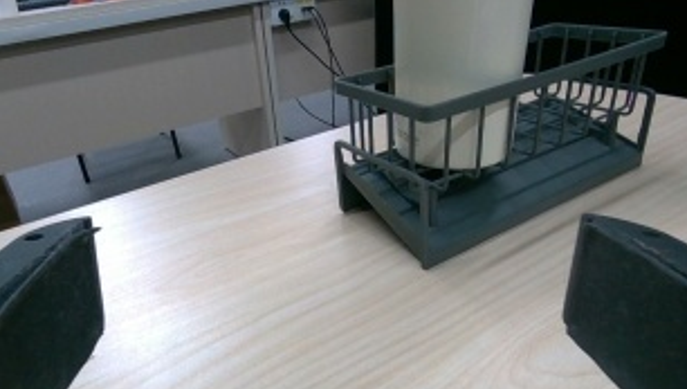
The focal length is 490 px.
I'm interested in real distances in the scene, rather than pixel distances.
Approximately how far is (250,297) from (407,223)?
0.354ft

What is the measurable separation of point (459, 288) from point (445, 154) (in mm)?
80

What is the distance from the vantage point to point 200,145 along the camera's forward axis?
2.331 metres

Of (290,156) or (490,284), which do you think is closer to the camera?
(490,284)

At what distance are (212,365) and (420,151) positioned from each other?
17.9 centimetres

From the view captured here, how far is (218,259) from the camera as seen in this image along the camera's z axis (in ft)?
1.084

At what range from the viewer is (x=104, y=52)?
1350 millimetres

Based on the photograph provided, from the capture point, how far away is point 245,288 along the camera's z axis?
0.300 meters

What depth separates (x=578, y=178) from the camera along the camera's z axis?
1.221ft

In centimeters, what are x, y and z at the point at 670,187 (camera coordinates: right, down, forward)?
(23.9, -0.5, 38.4)

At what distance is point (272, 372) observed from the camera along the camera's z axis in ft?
0.787

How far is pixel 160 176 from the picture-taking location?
2.030m

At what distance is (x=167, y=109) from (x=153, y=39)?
8.69 inches

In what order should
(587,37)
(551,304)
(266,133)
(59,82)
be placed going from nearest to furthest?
(551,304)
(587,37)
(59,82)
(266,133)

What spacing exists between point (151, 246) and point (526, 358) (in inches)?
10.15

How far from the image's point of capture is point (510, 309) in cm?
27.4

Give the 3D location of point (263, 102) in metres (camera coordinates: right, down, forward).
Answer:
(-0.286, -0.327, 1.711)

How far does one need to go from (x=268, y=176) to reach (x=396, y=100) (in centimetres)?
20.3

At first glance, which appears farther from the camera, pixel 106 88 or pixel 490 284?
pixel 106 88

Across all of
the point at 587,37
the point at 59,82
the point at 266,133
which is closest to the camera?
the point at 587,37

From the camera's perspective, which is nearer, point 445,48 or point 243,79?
point 445,48

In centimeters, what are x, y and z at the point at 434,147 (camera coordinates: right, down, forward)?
(5.6, -2.9, 31.0)

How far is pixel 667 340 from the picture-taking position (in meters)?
0.074
